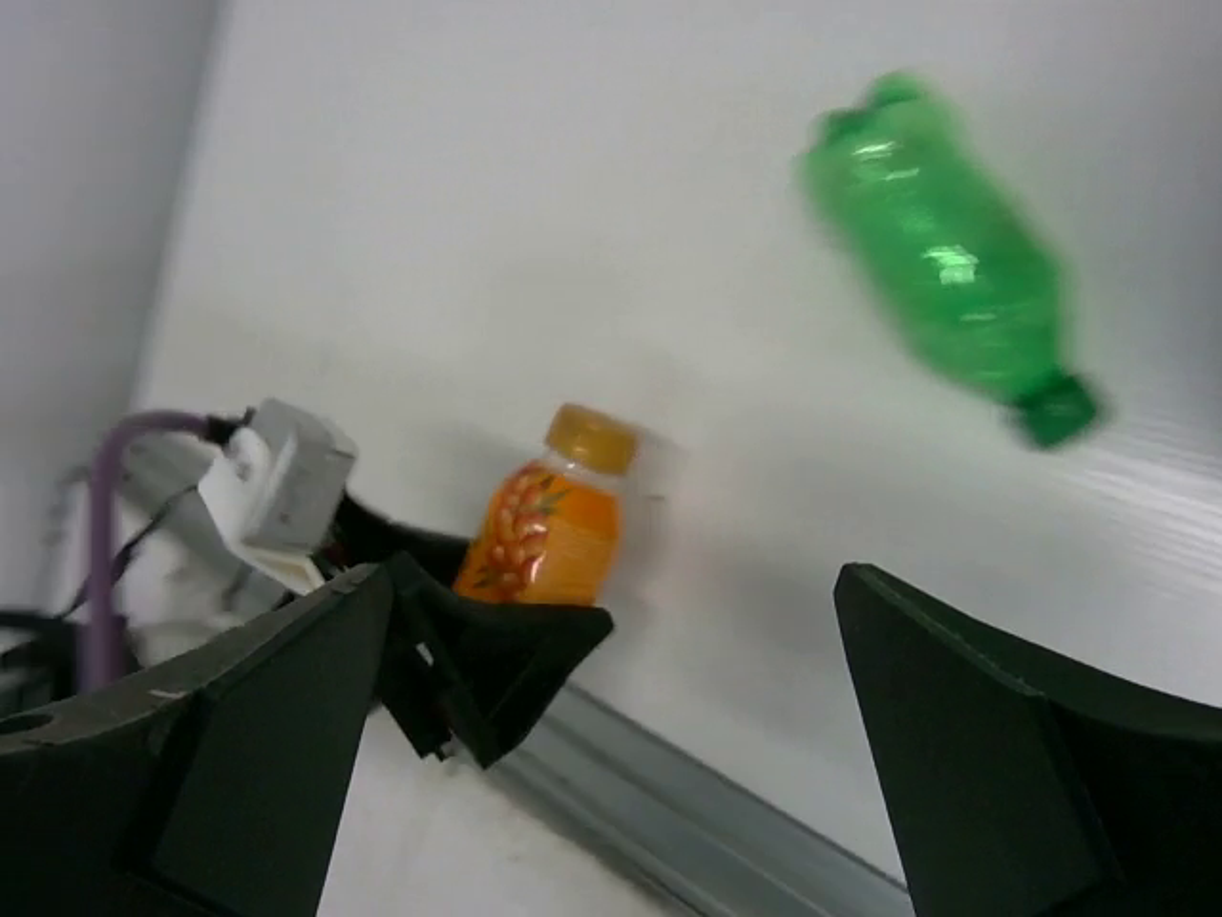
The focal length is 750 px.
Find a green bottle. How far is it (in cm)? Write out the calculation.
Location: (946, 249)
Opposite edges: (848, 109), (1072, 437)
Apparent size = √((1072 − 848)² + (437 − 109)²) = 397 px
Actual size ≈ 15.5 cm
Distance from the camera = focal length × actual size ÷ apparent size = 750 × 15.5 ÷ 397 = 29.3 cm
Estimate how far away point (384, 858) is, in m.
0.488
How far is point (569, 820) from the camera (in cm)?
41.6
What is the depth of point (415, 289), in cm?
50.6
